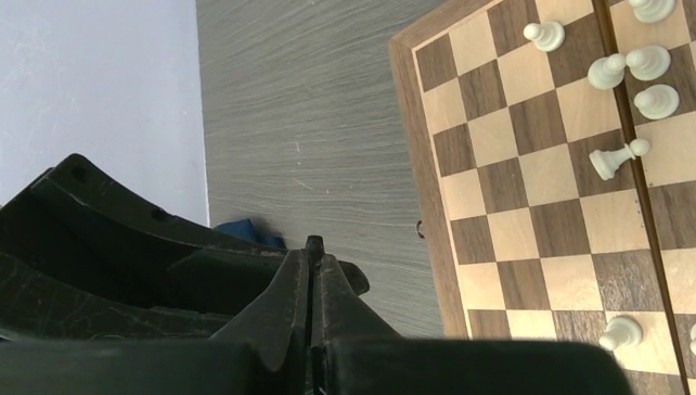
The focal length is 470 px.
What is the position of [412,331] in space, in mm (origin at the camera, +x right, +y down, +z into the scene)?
(54, 113, 399)

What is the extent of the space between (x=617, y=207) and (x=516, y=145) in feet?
0.214

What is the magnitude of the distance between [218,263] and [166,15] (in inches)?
25.95

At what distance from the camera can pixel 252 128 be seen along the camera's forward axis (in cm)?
57.9

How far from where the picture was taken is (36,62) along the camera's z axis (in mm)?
594

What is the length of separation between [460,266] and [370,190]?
126 millimetres

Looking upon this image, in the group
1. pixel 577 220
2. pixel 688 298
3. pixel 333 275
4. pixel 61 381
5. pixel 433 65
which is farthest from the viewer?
pixel 433 65

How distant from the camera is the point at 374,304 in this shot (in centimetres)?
43.3

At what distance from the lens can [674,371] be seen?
23.3 cm

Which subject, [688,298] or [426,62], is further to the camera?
[426,62]

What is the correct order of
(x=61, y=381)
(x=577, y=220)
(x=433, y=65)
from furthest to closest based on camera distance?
(x=433, y=65)
(x=577, y=220)
(x=61, y=381)

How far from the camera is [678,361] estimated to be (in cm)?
23.2

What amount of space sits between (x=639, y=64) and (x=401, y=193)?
0.662 feet

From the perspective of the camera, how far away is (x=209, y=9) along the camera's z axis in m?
0.640

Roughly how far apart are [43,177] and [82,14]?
0.594m

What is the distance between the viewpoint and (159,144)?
708 millimetres

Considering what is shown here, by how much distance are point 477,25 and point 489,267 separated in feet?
0.503

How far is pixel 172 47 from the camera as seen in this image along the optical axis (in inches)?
28.01

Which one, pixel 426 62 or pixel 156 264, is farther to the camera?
pixel 426 62

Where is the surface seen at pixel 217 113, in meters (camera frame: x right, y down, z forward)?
(-0.183, -0.117, 0.647)

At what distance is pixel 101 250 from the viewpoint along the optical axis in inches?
6.36

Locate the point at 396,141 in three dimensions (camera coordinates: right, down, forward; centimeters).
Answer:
(4.0, -4.6, 39.6)

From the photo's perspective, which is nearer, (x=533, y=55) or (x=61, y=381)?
(x=61, y=381)
